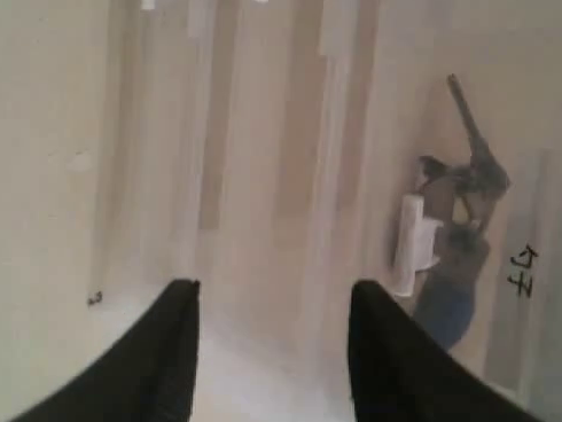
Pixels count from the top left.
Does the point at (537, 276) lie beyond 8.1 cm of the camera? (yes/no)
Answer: Yes
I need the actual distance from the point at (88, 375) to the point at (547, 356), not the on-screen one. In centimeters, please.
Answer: 11.0 cm
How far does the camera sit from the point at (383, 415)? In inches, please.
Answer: 3.7 in
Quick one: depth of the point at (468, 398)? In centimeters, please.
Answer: 7.8 cm
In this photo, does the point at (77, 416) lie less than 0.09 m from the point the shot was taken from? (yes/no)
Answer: Yes
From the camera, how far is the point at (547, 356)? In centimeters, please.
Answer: 14.1 cm
